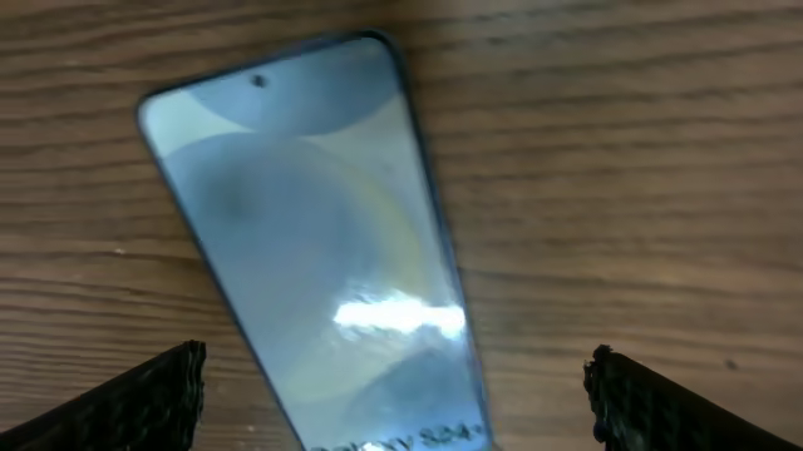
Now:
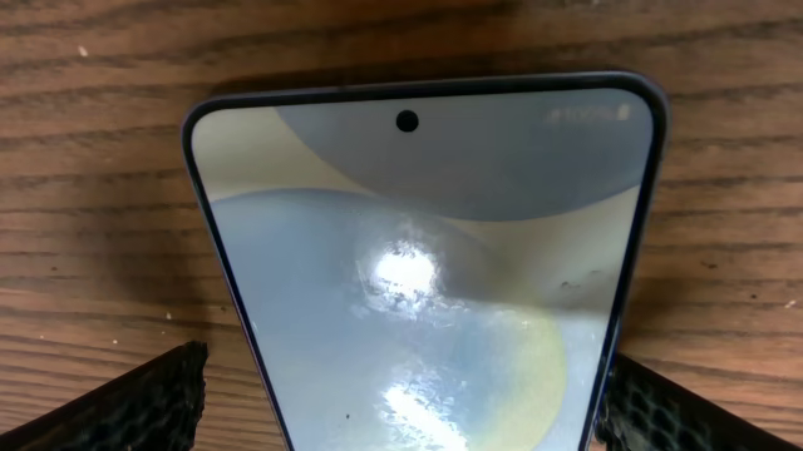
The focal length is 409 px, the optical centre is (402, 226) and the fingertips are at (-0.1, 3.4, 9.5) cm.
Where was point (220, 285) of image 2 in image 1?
[170, 223]
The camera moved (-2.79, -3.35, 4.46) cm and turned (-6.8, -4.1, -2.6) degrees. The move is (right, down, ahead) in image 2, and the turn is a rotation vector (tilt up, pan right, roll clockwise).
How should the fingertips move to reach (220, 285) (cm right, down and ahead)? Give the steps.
Match in image 1: (170, 223)
Lens distortion: small
Corrected for the turn = (170, 223) rotated by (6.8, 4.1, 2.6) degrees = (207, 166)
Parallax in y = 166 - 285 = -119 px
Pixels from centre = 166 - 226 = -60 px
Depth = (focal length × move down - pixels from centre × move ahead) / parallax = (409 × (-3.35) - (-60) × 4.46) / (-119) = (-1370.15 - (-267.6)) / (-119) = -1102.55 / (-119) = 9.3 cm
Right of the camera = (x - centre x) × depth / focal length = (220 - 402) × 9.3 / 409 = -4.1 cm
Down from the camera = (y - centre y) × depth / focal length = (285 - 226) × 9.3 / 409 = 1.3 cm
From the fingertips = (right, down, depth) - fingertips = (-4.1, 1.3, 9.3) - (-0.1, 3.4, 9.5) = (-4.0, -2.1, -0.2) cm
Would the fingertips close on that exact spot? no
